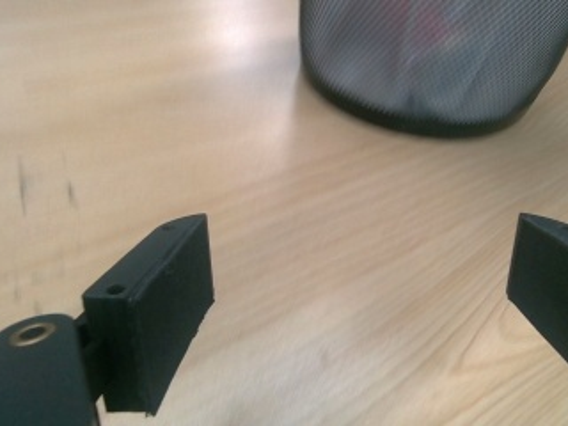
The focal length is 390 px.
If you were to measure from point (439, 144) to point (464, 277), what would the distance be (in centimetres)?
10.7

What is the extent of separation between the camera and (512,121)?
0.865ft

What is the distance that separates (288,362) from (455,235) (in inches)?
4.41

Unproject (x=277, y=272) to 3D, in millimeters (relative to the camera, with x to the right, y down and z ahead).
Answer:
(-3, 28, 184)

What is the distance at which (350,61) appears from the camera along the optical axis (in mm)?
243

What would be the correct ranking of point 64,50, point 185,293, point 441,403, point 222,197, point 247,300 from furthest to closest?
point 64,50, point 222,197, point 247,300, point 441,403, point 185,293

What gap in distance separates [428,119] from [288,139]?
0.092 m

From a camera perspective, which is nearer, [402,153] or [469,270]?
[469,270]

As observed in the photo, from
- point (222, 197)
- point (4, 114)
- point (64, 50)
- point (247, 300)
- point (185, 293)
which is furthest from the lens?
point (64, 50)

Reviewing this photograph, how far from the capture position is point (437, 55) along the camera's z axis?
0.216 meters

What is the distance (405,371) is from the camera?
15.2 cm

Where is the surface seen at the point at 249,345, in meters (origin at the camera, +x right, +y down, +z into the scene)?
(-0.014, 0.054, 0.160)

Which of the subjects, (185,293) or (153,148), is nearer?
(185,293)

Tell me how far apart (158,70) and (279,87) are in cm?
9.2

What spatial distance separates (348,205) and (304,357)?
0.294 ft

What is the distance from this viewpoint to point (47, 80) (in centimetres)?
28.4

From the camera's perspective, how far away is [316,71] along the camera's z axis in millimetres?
271

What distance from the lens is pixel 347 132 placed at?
0.258 m

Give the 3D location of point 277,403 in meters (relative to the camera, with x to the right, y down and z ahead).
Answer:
(-0.002, 0.071, 0.144)

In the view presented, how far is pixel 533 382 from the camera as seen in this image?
0.148m

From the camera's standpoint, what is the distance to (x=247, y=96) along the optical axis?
0.281m

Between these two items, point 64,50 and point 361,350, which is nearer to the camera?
point 361,350

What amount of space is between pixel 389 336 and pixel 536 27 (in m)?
0.193
